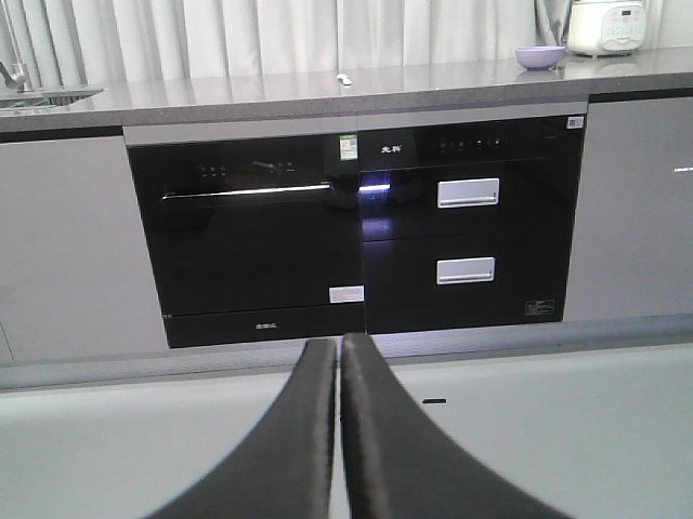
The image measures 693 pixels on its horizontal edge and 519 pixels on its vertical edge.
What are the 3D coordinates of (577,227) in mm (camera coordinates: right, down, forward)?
(678, -30, 1512)

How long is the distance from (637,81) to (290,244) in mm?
977

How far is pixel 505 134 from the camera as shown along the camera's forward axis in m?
1.401

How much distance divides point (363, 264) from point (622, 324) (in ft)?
2.674

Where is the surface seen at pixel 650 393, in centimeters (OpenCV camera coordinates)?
(85.0, 41.5, 146.6)

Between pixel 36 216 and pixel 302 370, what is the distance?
1538mm

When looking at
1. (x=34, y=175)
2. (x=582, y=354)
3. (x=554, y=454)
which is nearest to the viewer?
(x=554, y=454)

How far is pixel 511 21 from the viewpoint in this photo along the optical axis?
1.889 m

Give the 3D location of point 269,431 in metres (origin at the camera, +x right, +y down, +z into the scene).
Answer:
(-0.010, 0.030, 0.083)

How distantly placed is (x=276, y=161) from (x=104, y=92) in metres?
0.656

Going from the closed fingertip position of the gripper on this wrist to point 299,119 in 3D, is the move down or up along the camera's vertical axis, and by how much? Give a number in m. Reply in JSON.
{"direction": "up", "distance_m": 0.329}

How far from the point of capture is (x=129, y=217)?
1442mm

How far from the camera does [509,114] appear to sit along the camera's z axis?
1380mm

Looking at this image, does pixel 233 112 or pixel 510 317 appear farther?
pixel 510 317

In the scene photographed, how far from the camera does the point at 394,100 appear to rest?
1.343 m

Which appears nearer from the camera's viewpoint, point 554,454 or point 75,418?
point 554,454

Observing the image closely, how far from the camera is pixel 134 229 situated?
145.6cm

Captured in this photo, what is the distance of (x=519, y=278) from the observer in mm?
1576

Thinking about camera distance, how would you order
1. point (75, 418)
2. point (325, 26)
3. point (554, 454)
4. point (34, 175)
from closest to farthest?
point (554, 454), point (34, 175), point (75, 418), point (325, 26)

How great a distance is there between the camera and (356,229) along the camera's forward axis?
1518 millimetres

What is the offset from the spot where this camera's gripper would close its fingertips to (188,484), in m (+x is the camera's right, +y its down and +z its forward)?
(-0.333, 0.542, 1.148)

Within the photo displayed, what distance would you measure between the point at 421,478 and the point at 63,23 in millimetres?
2166

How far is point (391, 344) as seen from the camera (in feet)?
5.524

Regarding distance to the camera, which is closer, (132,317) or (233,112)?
(233,112)

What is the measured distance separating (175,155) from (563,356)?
4.123 ft

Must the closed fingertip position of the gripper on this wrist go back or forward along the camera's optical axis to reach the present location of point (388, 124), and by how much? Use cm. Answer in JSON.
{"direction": "forward", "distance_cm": 128.9}

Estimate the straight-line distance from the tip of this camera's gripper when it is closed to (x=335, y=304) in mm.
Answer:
1511
